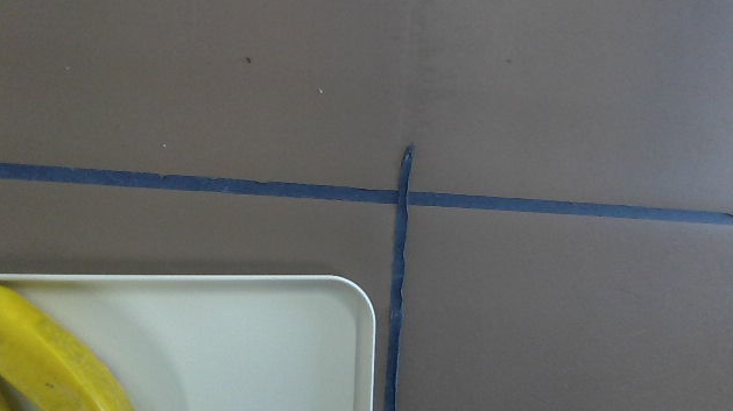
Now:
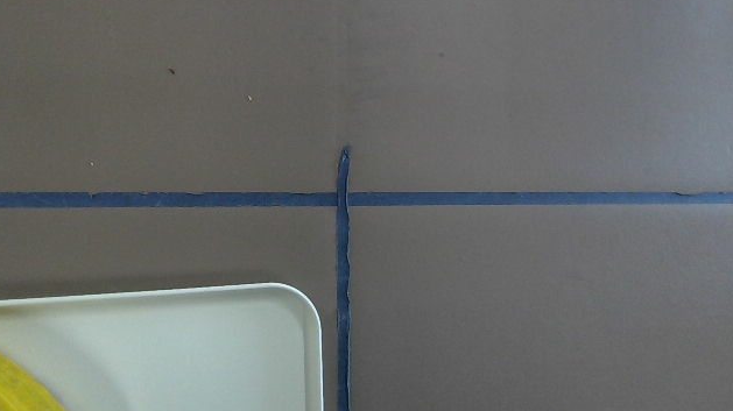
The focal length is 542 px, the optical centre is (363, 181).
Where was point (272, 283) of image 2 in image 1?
[330, 276]
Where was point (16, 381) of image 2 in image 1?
[81, 355]
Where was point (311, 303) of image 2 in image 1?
[368, 298]
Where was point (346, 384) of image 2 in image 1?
[395, 381]
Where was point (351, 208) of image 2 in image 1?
[410, 207]
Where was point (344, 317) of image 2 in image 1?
[396, 315]
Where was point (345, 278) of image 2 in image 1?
[401, 276]
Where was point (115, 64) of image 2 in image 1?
[193, 49]
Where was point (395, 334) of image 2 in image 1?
[445, 335]
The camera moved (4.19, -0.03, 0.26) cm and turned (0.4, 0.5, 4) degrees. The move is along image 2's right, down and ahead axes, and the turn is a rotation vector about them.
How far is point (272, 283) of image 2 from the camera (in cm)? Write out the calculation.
Same point in image 1: (330, 276)
Lens distortion: small
Corrected for the turn = (330, 276) rotated by (-0.4, -0.5, -4) degrees = (332, 282)
Disparity in x = 332 - 272 = 60 px
Pixels from centre = 332 - 363 = -31 px
Depth = (focal length * move right - pixels from centre * move ahead) / disparity = (542 * 4.19 - (-31) * 0.26) / 60 = (2270.98 - (-8.06)) / 60 = 2279.04 / 60 = 38.0 cm
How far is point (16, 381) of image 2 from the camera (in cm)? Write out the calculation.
Same point in image 1: (81, 355)
Lens distortion: small
Corrected for the turn = (81, 355) rotated by (-0.4, -0.5, -4) degrees = (87, 380)
Disparity in x = 87 - 16 = 71 px
Pixels from centre = 87 - 363 = -276 px
Depth = (focal length * move right - pixels from centre * move ahead) / disparity = (542 * 4.19 - (-276) * 0.26) / 71 = (2270.98 - (-71.76)) / 71 = 2342.74 / 71 = 33.0 cm
